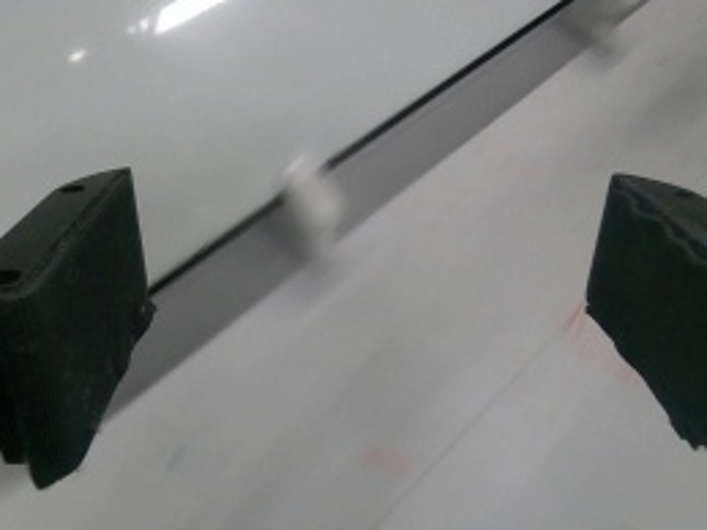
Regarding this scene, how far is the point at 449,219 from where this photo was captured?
213 millimetres

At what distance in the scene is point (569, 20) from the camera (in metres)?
0.270

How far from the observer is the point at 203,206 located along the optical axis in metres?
0.160

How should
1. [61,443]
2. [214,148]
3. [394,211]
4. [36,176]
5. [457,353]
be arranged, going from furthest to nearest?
1. [394,211]
2. [457,353]
3. [214,148]
4. [36,176]
5. [61,443]

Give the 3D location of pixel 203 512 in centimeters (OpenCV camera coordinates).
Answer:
(-4.0, 6.5, 15.5)

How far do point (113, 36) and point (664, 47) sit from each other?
24.3 cm

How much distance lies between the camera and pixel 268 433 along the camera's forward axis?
0.551ft

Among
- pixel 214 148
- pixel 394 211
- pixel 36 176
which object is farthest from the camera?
pixel 394 211

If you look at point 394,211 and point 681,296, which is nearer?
point 681,296

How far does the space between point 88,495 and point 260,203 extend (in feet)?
0.299

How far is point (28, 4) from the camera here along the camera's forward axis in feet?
0.450

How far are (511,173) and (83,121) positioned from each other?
152 millimetres

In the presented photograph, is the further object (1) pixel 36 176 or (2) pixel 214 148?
(2) pixel 214 148

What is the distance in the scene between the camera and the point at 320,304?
19.1 cm

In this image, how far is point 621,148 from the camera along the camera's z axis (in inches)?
9.42

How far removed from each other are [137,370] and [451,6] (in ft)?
0.517

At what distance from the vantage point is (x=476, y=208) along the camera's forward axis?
216 mm

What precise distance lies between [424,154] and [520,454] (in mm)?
114

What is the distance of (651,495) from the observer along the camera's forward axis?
169mm

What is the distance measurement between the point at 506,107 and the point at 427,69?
0.059 metres

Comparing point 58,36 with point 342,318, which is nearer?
point 58,36

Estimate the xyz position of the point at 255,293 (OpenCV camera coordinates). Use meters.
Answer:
(-0.032, 0.009, 0.190)

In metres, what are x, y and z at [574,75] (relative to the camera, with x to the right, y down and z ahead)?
(0.096, -0.082, 0.259)
